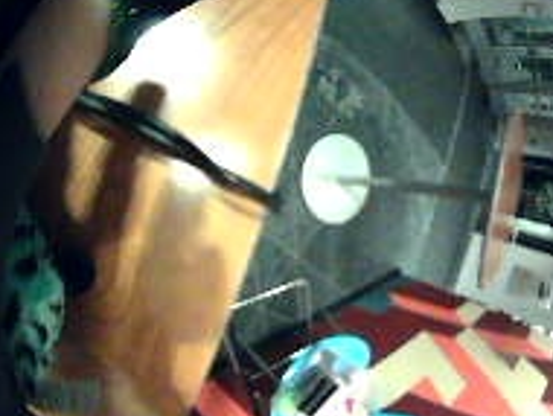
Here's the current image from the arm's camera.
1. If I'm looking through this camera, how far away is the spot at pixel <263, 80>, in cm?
roughly 10.7 cm
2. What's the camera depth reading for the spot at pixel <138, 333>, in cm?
roughly 9.5 cm
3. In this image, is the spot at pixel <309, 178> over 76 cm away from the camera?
yes
